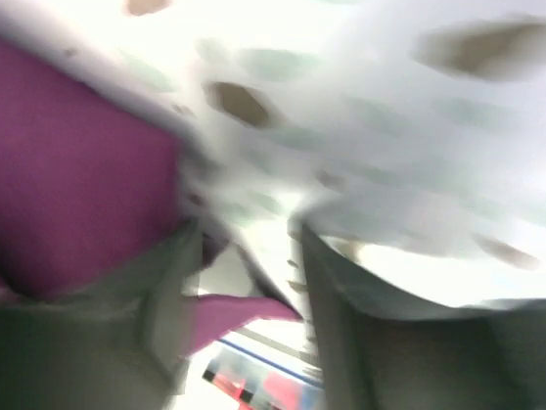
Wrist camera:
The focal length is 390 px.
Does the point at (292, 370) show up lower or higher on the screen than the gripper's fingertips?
Lower
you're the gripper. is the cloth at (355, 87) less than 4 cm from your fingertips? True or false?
False
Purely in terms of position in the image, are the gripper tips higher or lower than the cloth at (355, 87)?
Lower
